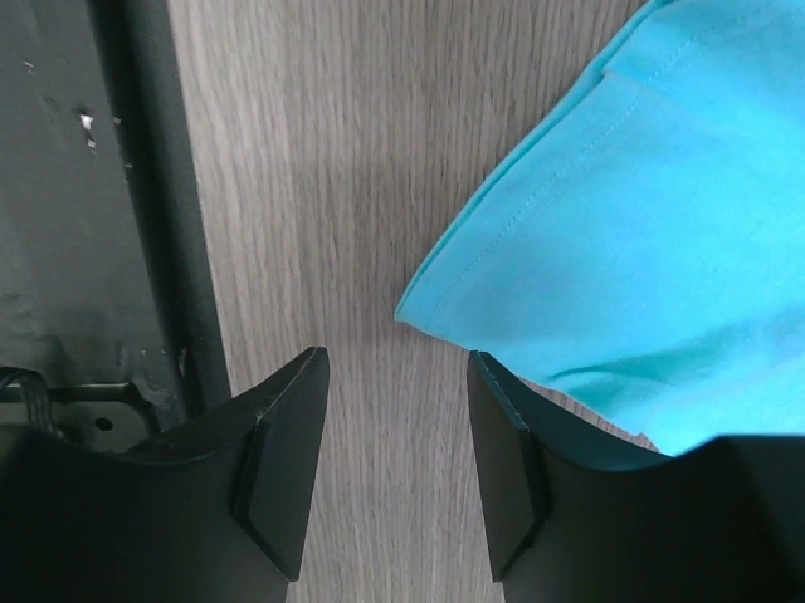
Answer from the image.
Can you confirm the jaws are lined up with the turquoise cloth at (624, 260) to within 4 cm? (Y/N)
N
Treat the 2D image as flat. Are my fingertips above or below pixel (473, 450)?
above
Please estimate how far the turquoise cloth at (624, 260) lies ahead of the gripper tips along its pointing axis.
~1.3 in
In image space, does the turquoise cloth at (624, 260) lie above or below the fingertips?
above
